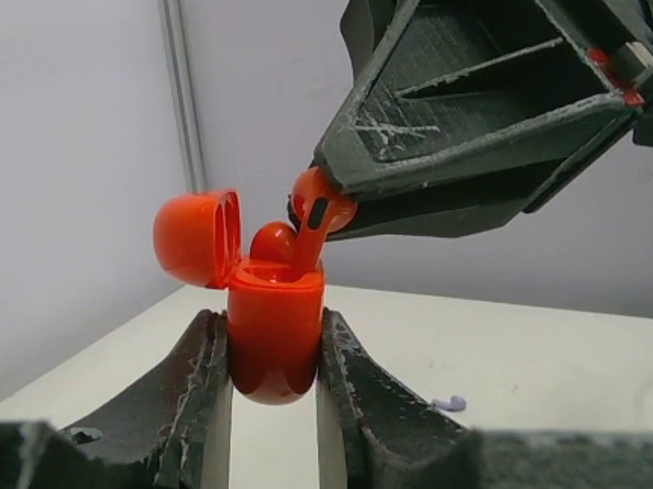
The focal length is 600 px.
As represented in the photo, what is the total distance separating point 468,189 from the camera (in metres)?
0.172

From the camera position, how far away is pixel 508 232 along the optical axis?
2.715ft

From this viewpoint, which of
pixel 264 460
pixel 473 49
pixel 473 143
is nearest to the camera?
pixel 473 143

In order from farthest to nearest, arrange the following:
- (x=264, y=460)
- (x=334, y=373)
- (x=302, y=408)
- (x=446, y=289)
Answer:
(x=446, y=289) → (x=302, y=408) → (x=264, y=460) → (x=334, y=373)

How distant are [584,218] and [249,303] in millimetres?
747

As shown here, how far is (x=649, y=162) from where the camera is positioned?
732 mm

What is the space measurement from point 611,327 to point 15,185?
0.734 meters

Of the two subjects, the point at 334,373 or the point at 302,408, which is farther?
the point at 302,408

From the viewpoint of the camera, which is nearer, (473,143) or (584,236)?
(473,143)

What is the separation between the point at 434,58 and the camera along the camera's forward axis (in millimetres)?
165

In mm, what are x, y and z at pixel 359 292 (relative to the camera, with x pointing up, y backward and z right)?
(-72, -885, 48)

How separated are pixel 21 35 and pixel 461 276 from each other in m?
0.660

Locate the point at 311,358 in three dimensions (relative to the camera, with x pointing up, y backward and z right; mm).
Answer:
(-24, -125, -3)

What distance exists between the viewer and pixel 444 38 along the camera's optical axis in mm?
171

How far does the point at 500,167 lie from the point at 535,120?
1.4 centimetres

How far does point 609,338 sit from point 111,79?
72.7 cm

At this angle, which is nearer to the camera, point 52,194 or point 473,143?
point 473,143

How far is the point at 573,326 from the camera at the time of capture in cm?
73.8

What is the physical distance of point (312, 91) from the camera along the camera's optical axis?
34.60 inches

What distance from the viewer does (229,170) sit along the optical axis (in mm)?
985

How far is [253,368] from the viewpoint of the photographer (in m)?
0.123

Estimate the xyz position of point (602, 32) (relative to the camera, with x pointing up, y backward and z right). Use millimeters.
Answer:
(59, -172, 77)

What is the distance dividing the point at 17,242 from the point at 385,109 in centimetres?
67.6
